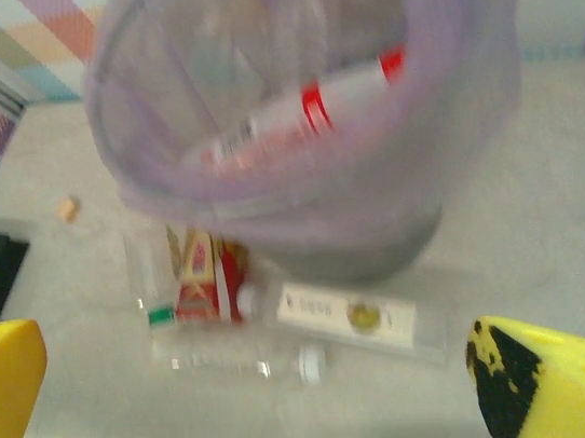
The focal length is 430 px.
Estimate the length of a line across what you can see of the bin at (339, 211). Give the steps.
Real size ~ 26.8 cm
Edge pixels: (85, 103), (517, 103)
Size in the image = 517 - 85 = 432 px
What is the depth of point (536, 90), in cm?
46.7
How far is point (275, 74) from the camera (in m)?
0.431
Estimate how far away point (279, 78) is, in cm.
43.2
